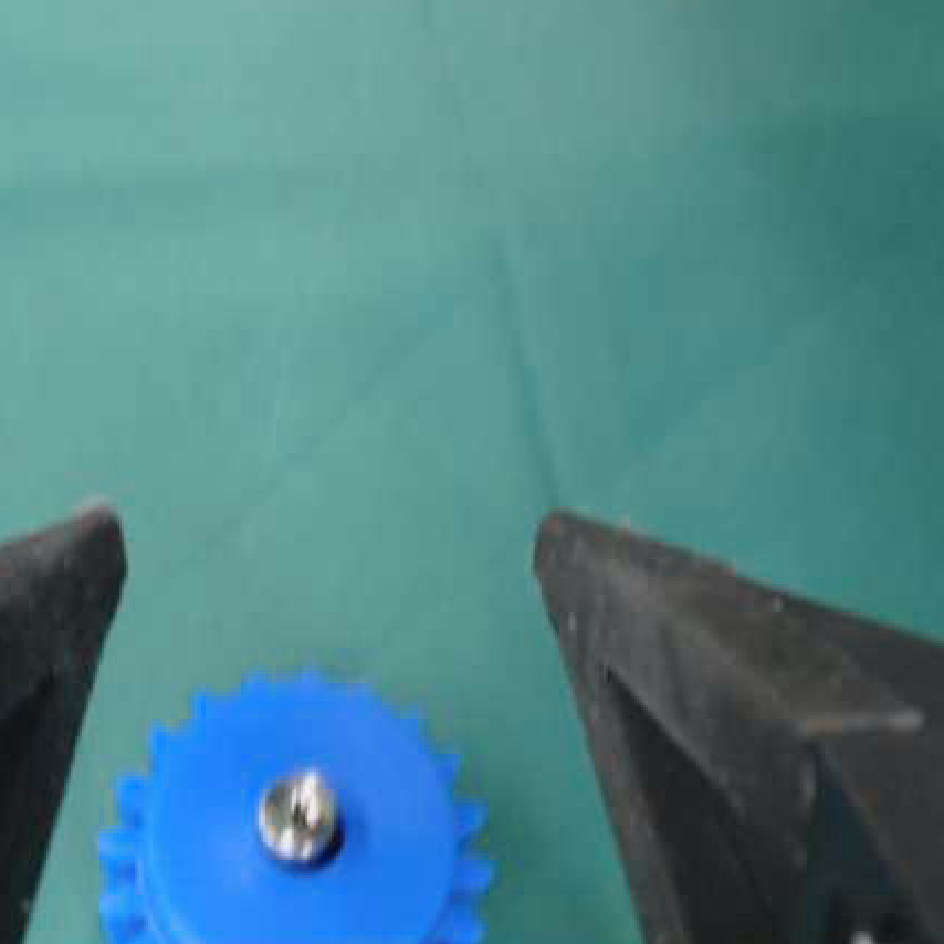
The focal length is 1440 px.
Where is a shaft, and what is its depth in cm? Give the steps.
Position in the image: (295, 814)
Opposite edges: (298, 770), (298, 863)
Apparent size = 863 − 770 = 93 px
True size ≈ 1.4 cm
Depth = focal length × true size / apparent size = 1440 × 1.4 / 93 = 21.7 cm
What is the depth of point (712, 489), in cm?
31.3
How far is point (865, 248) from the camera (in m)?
0.353
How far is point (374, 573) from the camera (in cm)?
29.4
